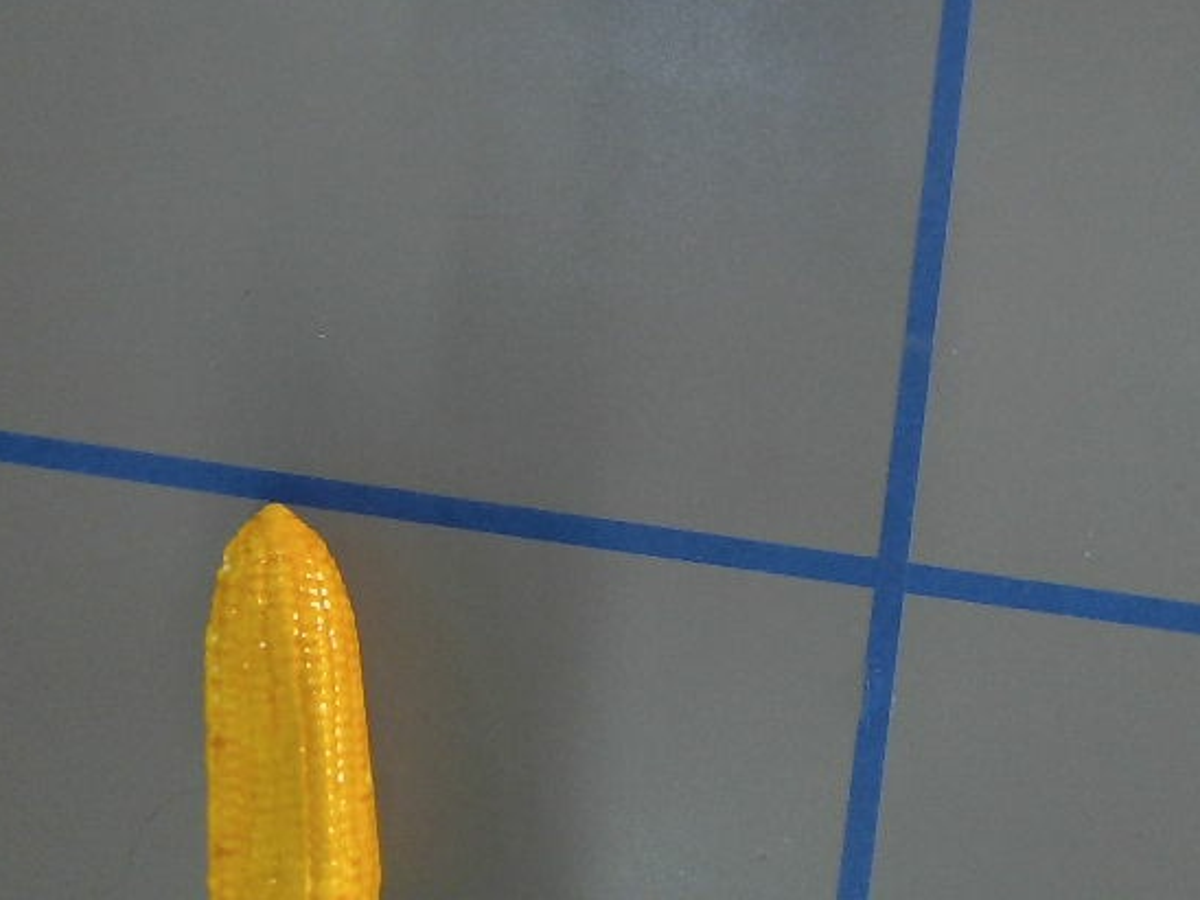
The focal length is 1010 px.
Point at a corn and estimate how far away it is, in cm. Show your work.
Location: (290, 806)
Edge pixels: (206, 703), (361, 701)
Size in the image = √((361 − 206)² + (703 − 701)²) = 155 px
Actual size ≈ 4.4 cm
Depth = focal length × actual size / size in the image = 1010 × 4.4 / 155 = 28.7 cm
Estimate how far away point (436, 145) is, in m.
0.344
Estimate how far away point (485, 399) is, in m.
0.337
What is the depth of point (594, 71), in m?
0.348
